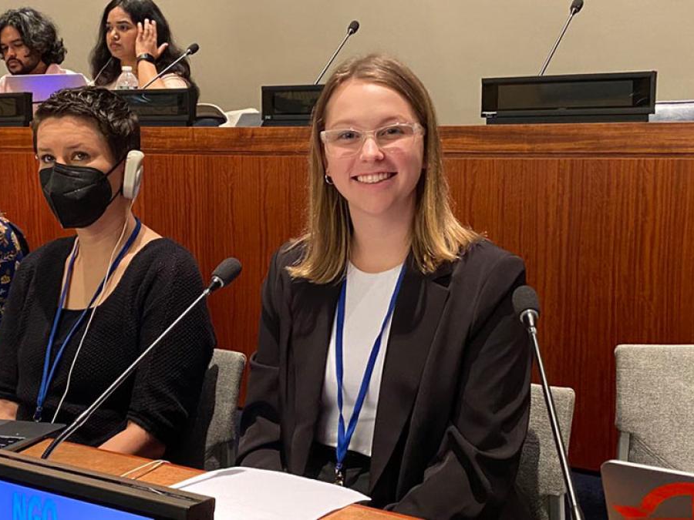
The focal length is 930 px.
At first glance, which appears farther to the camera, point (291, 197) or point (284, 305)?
point (291, 197)

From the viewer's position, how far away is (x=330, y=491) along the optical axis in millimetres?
1402

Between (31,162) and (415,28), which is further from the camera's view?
(415,28)

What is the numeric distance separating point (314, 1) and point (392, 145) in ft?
13.3

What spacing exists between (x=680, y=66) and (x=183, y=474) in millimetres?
4188

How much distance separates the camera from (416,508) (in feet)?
5.31

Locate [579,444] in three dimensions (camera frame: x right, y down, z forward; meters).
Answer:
(0.65, 0.52, 2.64)

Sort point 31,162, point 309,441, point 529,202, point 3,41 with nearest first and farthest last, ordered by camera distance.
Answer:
point 309,441
point 529,202
point 31,162
point 3,41

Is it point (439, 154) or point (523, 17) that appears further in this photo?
point (523, 17)

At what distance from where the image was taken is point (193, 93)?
126 inches

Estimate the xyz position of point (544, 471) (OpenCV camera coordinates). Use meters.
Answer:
(0.38, 0.41, 1.80)

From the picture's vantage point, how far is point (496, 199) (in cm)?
268

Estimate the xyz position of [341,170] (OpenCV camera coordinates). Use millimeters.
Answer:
(-12, -176, 1837)

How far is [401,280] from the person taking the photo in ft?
5.90

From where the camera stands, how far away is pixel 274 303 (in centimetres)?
194

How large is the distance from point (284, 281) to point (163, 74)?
2.58 m

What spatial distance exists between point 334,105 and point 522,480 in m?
0.83

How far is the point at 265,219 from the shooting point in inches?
117

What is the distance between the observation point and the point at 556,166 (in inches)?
102

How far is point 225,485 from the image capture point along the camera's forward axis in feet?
4.66

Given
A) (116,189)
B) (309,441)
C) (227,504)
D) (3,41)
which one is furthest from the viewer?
(3,41)

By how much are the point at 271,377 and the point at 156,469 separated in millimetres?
459

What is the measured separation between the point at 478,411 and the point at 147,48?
3440 millimetres
